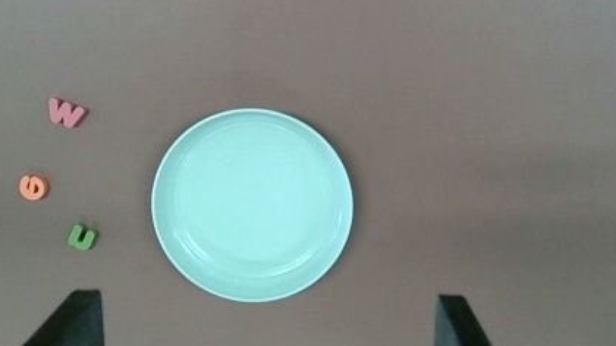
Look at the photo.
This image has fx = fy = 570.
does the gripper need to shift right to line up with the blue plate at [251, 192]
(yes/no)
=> no
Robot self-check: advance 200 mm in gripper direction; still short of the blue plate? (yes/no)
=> yes
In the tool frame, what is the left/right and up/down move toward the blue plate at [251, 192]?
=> left 46 mm; down 82 mm
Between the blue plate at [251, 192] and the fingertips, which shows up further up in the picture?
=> the blue plate at [251, 192]
